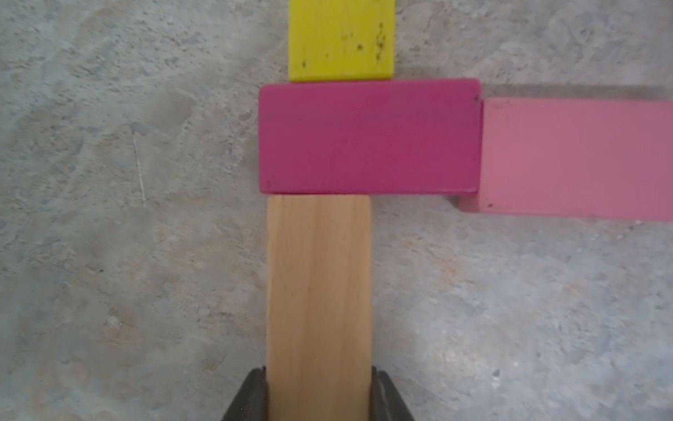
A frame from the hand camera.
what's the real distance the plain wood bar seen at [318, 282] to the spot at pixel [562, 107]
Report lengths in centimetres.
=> 7.5cm
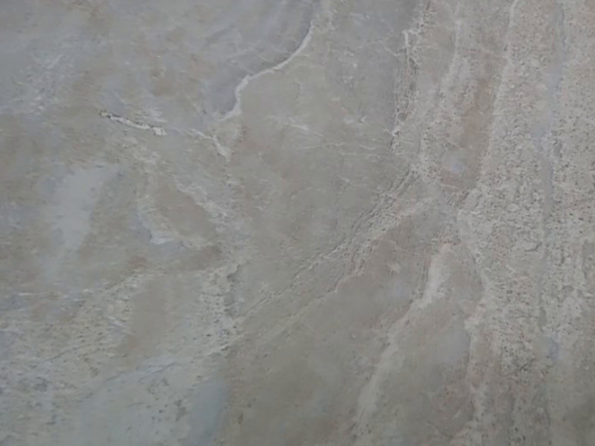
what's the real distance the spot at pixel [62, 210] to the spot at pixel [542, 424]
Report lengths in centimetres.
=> 17.6cm
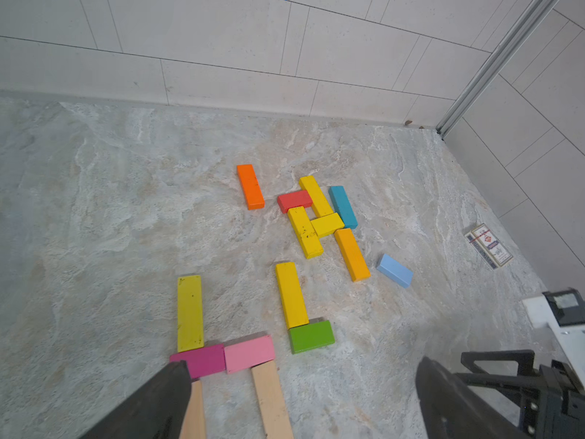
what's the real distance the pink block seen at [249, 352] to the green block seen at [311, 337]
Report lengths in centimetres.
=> 8.2cm
